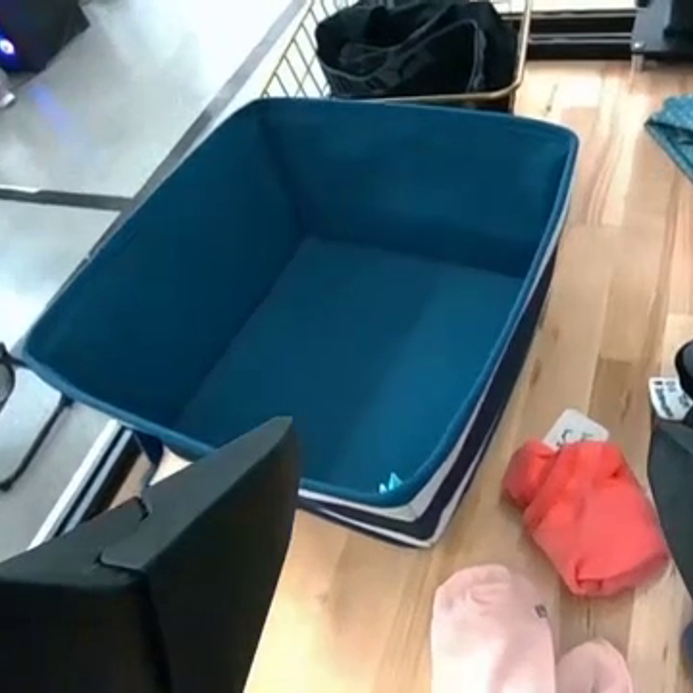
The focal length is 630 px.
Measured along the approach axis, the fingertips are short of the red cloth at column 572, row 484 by 222 millimeters.
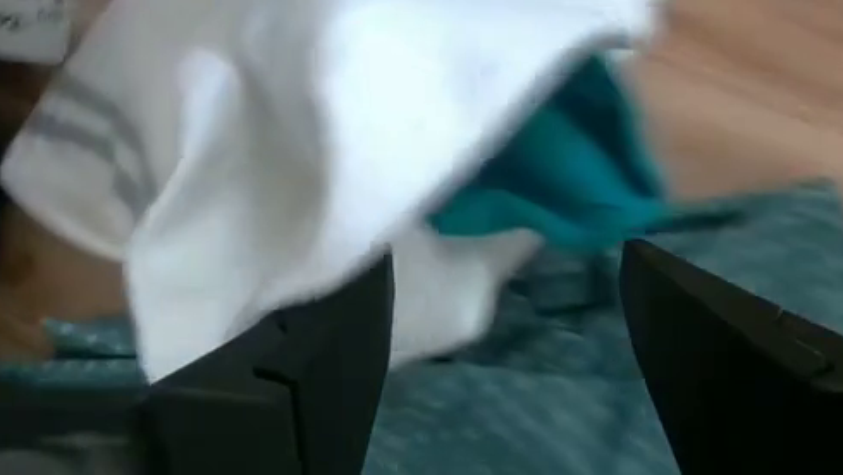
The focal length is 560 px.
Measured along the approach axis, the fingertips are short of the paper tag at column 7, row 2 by 149 millimeters.
